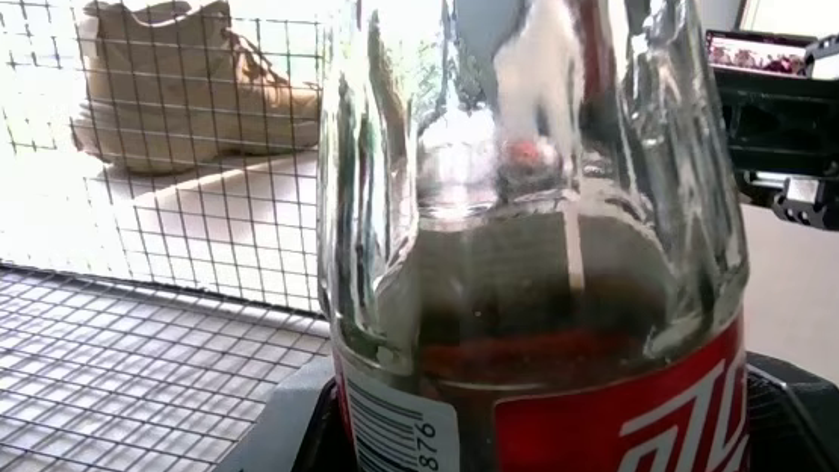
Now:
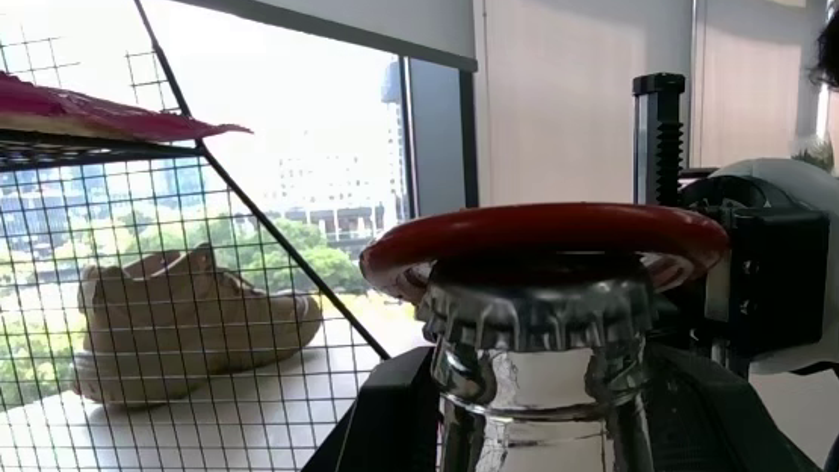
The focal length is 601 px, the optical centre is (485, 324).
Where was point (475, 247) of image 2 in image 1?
moved
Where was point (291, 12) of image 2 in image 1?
out of view
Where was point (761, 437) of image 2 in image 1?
on the gripper
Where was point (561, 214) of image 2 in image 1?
moved
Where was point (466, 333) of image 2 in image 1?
moved
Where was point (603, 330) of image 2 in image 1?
moved
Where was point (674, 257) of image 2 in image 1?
on the gripper
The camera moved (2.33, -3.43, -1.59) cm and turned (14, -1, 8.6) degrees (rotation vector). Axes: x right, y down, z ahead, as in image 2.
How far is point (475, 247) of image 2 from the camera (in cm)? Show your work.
Same point in image 1: it moved, so can't triangulate
Depth ≈ 6.8 cm
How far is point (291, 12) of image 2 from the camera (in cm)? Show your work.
Same point in image 1: out of view, so can't triangulate
Depth ≈ 59.5 cm
